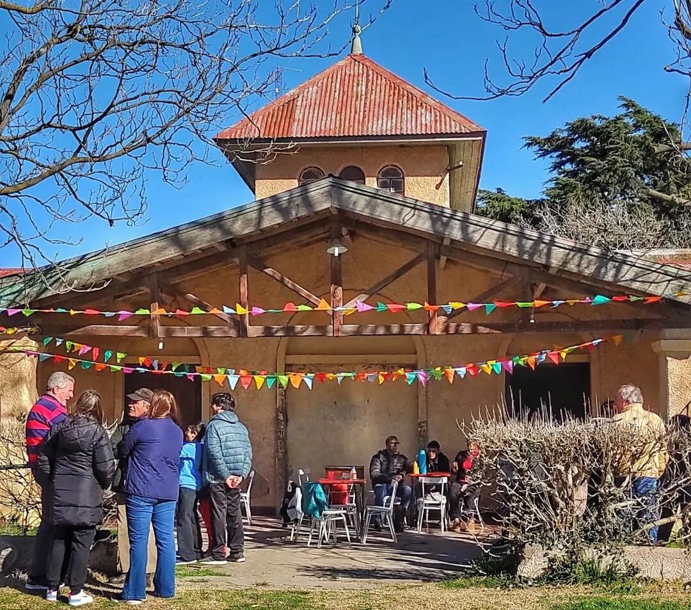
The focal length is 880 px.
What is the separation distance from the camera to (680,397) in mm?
10305

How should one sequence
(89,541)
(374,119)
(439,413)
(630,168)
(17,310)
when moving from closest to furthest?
(89,541) → (17,310) → (439,413) → (374,119) → (630,168)

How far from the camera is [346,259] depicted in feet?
43.1

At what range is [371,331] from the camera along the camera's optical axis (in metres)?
10.4

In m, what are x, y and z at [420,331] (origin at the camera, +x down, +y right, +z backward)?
(0.31, 0.88, -10.34)

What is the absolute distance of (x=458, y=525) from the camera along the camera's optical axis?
1151cm

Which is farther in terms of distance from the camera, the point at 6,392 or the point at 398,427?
the point at 398,427

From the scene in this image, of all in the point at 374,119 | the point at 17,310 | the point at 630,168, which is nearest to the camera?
the point at 17,310

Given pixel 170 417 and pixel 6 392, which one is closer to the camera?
pixel 170 417

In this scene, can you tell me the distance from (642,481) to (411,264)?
3996mm

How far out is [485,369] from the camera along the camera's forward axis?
10.9 m

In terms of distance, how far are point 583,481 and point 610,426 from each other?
19.1 inches

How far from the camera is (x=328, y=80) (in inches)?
760

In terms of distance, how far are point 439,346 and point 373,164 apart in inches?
212

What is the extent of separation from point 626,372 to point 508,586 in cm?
655

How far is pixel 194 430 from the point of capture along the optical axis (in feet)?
31.0

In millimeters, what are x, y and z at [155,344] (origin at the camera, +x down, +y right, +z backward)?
(614, -2945, -13688)

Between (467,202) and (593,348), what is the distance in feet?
35.9

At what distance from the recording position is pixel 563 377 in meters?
13.5

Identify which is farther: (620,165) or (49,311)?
(620,165)

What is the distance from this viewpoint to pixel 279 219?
10211 mm

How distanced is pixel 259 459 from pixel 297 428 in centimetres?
75

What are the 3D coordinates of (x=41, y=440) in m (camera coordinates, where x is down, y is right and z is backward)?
(1.07, -2.39, -6.96)
